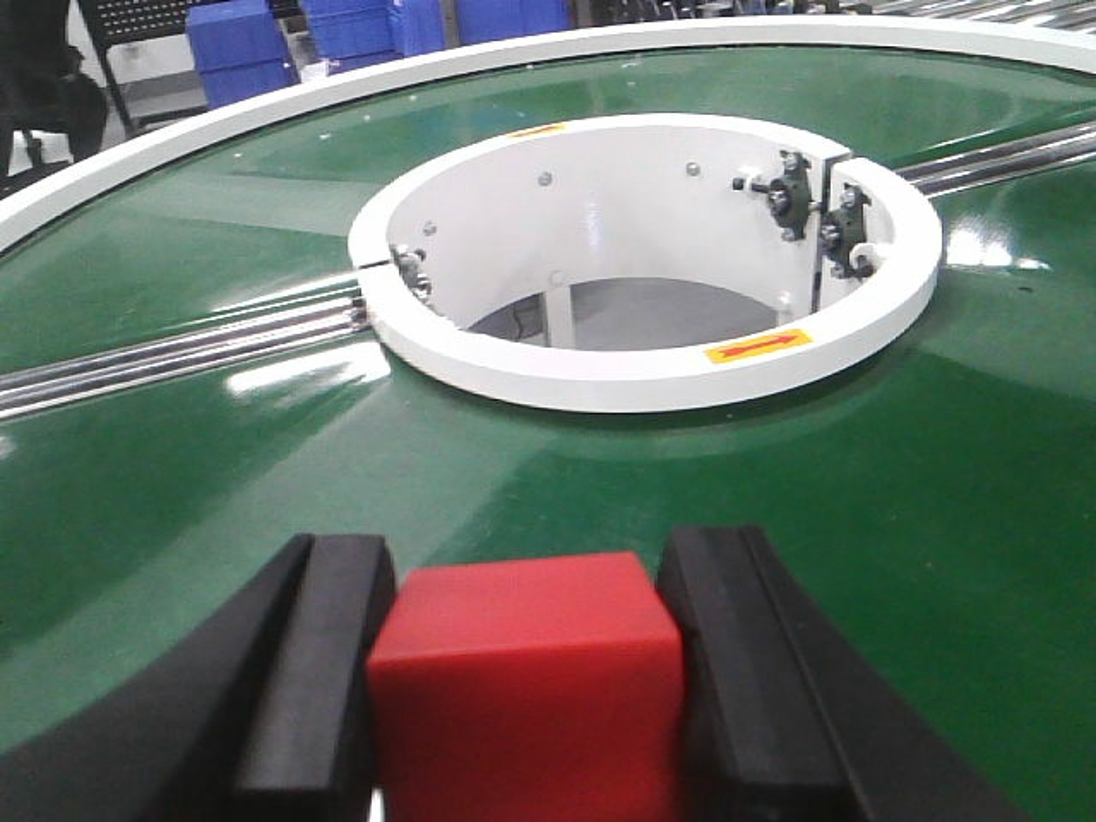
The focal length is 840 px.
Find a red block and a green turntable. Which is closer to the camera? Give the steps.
Red block: at (523, 694), depth ≈ 9.8 cm
Green turntable: at (857, 514), depth ≈ 55.1 cm
Depths: 9.8 < 55.1
Answer: red block
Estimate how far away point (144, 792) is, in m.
0.07
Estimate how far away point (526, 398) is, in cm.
67.4
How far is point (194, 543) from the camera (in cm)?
60.0
